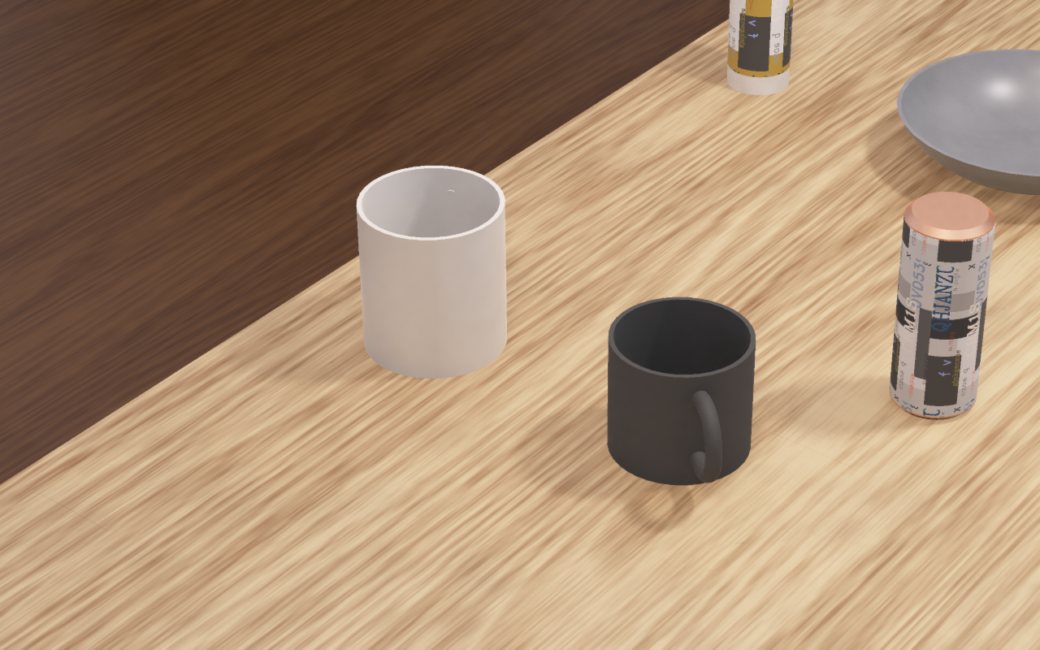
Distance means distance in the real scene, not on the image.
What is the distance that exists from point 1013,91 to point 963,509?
49.5cm

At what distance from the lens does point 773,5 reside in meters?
1.84

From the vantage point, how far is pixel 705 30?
149.98 inches

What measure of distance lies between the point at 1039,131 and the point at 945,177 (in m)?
0.10

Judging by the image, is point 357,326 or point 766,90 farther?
point 766,90

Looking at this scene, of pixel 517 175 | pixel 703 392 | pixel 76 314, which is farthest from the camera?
pixel 76 314

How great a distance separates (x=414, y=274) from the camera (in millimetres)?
1525

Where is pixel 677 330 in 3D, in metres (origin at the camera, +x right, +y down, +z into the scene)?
(0.095, 0.003, 1.509)

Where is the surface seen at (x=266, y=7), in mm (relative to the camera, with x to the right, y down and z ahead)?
(-395, -493, 3893)

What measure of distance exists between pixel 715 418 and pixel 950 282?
6.62 inches

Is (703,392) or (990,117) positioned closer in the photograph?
(703,392)

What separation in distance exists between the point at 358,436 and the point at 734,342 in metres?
0.23

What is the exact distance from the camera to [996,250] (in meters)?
1.69

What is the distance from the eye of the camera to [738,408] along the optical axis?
4.777 feet

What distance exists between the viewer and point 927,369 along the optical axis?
59.01 inches

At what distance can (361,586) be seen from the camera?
139.3 centimetres

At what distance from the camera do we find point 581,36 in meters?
3.80
